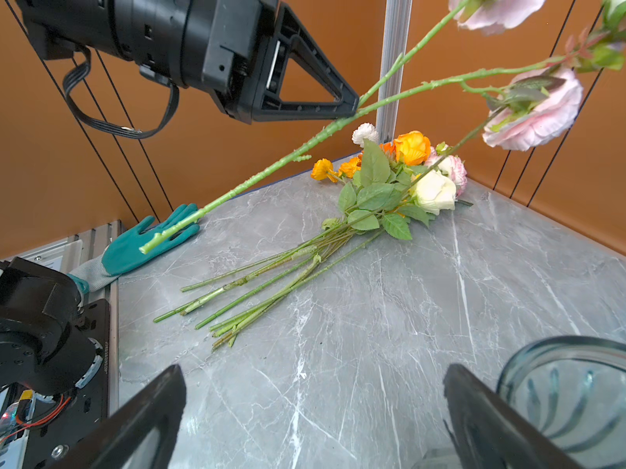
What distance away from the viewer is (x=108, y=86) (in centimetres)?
45.0

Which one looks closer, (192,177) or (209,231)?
(209,231)

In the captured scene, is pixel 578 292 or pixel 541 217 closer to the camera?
pixel 578 292

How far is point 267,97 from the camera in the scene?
6.75 inches

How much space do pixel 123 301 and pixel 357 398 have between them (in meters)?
0.372

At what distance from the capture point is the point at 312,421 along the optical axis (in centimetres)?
28.7

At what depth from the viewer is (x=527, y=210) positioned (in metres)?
0.517

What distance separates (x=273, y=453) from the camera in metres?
0.270

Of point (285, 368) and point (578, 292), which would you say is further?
point (578, 292)

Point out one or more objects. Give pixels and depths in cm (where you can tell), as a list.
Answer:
- tabletop (394, 303): 38.3 cm
- clear vase (598, 397)

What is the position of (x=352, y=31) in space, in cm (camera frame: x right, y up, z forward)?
(9.3, 44.2, 60.3)

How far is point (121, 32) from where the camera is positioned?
0.487 feet

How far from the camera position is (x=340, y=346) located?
0.344 m

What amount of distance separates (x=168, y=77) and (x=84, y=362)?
0.333 m

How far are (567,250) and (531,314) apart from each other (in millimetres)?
165

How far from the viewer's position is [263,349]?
1.140 feet

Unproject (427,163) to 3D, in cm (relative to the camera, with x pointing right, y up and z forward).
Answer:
(22.1, 12.8, 50.2)

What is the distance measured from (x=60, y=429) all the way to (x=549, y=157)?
81.3 cm
